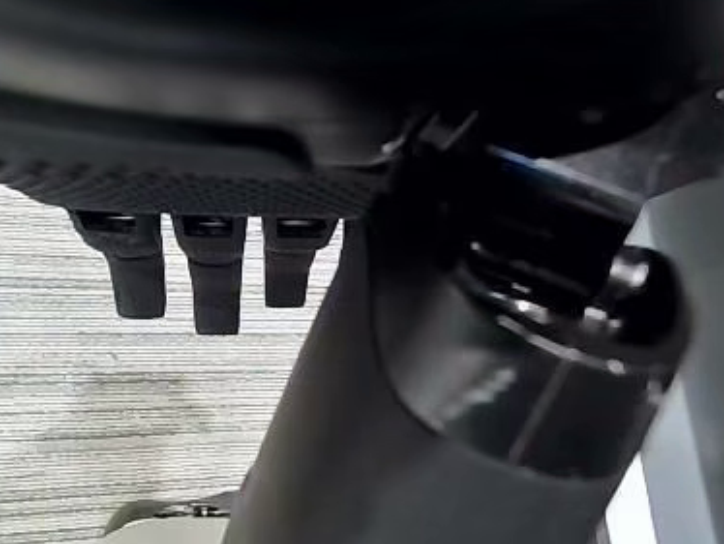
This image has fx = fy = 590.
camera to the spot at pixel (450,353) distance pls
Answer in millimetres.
62 millimeters
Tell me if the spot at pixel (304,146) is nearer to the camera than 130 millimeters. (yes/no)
yes
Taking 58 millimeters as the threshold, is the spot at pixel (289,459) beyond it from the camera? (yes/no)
yes
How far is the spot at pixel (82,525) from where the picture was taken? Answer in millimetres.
507 millimeters
